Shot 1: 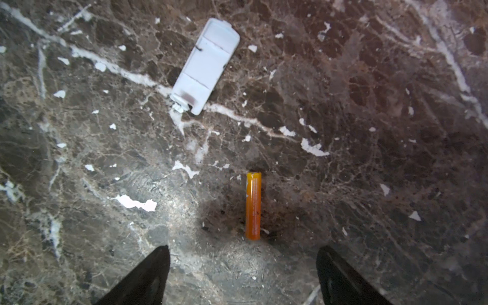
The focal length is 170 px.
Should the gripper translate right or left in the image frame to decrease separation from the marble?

right

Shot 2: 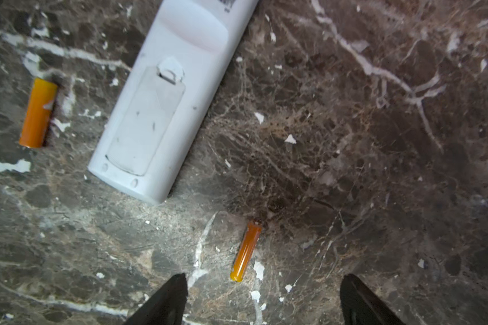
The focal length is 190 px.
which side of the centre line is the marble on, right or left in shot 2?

right

